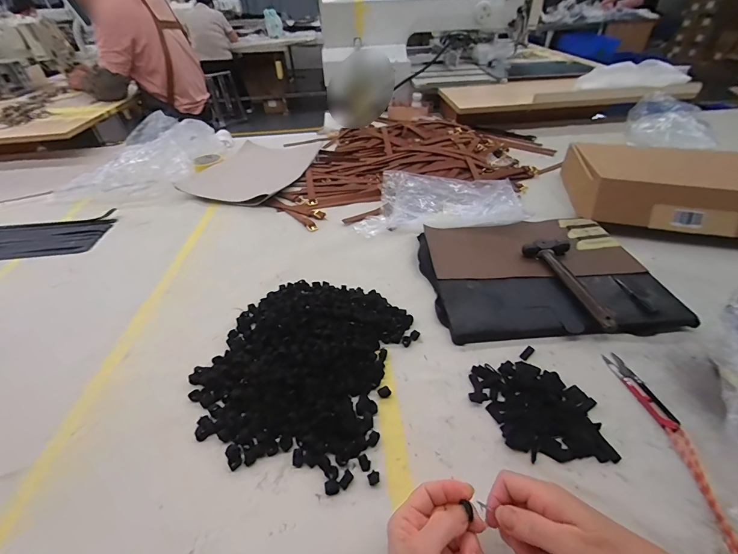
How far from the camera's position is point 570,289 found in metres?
0.524

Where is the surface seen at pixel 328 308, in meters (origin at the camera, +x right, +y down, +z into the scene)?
(-0.062, 0.049, 0.523)

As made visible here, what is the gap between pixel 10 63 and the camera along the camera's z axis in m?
1.519

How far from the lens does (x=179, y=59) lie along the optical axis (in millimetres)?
1493

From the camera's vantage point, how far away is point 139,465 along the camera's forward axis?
37.2 cm

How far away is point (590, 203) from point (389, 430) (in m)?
0.653

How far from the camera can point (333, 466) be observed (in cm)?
35.9

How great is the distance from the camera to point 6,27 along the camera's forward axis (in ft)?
4.617

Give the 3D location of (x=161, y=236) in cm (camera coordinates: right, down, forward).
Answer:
(-45.1, -8.8, 73.2)

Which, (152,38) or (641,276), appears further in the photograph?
(152,38)

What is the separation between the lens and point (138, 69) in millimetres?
1376

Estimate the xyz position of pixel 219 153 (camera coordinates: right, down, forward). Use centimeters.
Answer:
(-48.7, -40.2, 109.6)

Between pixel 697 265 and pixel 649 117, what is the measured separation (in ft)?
2.366

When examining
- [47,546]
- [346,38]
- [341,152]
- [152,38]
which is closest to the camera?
[47,546]

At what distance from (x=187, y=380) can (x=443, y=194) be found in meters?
0.634

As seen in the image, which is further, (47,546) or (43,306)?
(43,306)

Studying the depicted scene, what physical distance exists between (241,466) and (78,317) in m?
0.468

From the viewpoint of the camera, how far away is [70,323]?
1.947 ft

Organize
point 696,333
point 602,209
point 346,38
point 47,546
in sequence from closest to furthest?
point 47,546 → point 696,333 → point 602,209 → point 346,38

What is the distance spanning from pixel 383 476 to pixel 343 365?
5.38 inches

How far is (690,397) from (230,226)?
80.8 centimetres

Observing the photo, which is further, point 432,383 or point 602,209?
point 602,209

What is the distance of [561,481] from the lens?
1.127 feet
